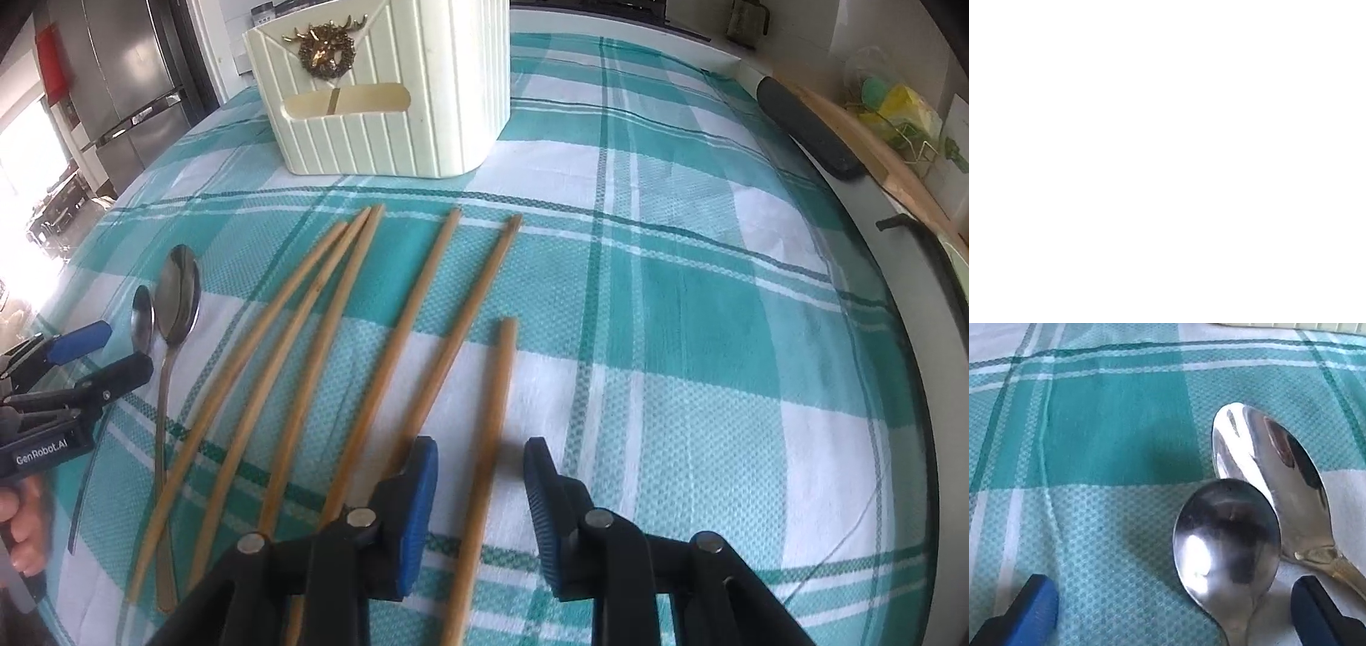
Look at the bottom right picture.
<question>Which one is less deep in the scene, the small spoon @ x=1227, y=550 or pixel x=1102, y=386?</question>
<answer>small spoon @ x=1227, y=550</answer>
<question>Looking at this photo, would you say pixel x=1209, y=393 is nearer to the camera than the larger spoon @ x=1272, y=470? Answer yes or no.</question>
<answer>No</answer>
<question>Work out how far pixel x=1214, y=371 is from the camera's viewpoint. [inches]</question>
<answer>6.9</answer>
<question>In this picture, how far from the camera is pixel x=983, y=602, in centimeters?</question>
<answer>10.8</answer>
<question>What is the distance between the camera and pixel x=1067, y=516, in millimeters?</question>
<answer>128</answer>
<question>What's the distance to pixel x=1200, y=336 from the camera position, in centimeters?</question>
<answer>19.5</answer>
